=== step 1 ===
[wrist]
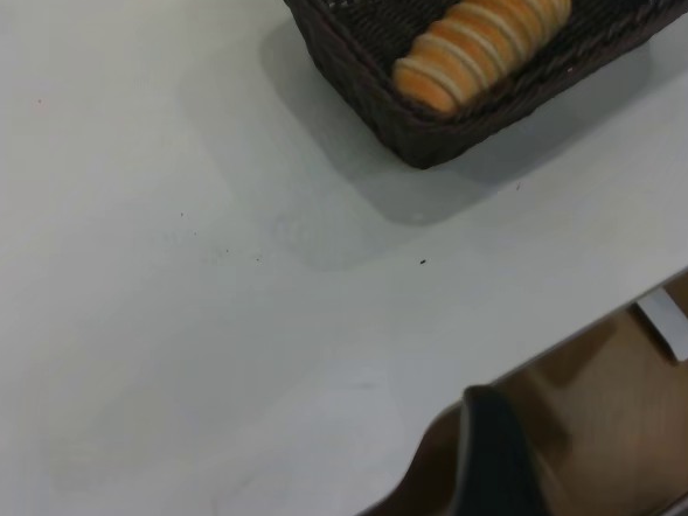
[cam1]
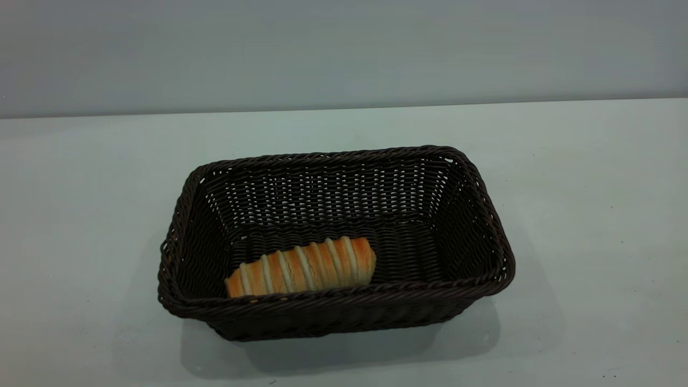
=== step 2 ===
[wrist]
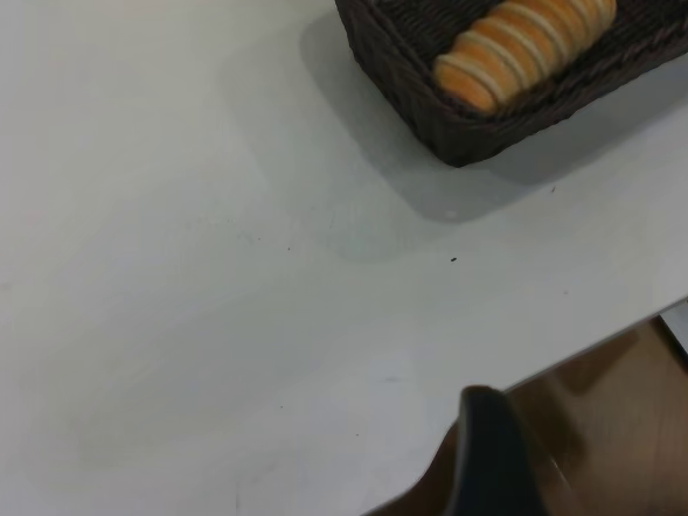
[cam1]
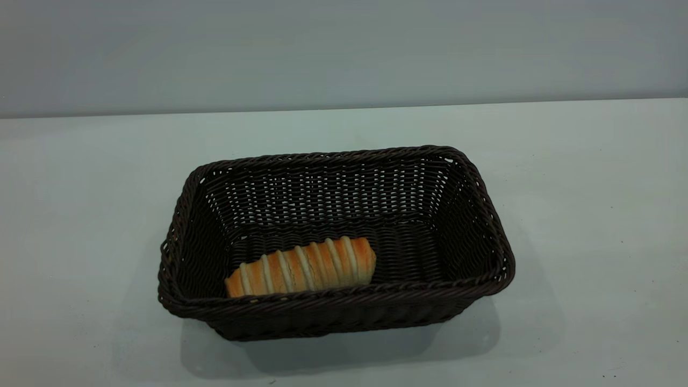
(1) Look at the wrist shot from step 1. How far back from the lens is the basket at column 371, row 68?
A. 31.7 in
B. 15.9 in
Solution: B. 15.9 in
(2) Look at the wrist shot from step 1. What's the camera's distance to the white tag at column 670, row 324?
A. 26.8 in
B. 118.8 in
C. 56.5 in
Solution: C. 56.5 in
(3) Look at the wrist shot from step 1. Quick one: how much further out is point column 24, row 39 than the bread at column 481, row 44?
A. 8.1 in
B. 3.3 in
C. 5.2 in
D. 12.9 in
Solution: B. 3.3 in
